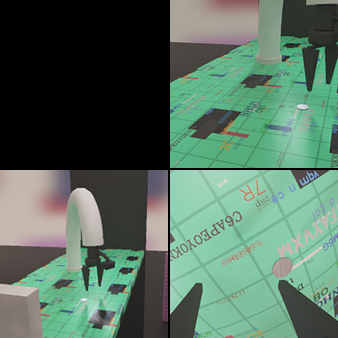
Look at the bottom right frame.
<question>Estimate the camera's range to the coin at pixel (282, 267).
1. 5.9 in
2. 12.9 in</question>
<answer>1</answer>
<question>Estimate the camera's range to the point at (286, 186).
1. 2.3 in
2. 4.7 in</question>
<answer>2</answer>
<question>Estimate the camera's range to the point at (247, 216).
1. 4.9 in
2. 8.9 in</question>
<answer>1</answer>
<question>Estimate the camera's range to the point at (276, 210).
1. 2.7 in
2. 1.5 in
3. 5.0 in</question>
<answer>3</answer>
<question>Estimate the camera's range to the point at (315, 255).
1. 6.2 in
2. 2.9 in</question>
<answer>1</answer>
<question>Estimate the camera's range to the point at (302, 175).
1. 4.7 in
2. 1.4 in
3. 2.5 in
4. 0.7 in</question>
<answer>1</answer>
